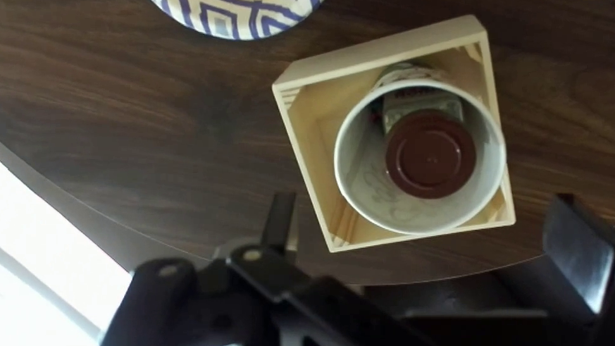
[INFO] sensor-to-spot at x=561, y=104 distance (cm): 32
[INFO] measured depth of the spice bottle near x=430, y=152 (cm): 23
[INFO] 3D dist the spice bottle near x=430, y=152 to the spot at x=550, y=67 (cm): 14
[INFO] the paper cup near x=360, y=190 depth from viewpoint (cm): 26
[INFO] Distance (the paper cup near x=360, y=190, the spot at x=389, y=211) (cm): 2
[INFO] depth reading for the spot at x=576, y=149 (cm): 33
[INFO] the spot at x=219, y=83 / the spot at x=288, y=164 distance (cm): 8
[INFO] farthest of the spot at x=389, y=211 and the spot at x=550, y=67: spot at x=550, y=67
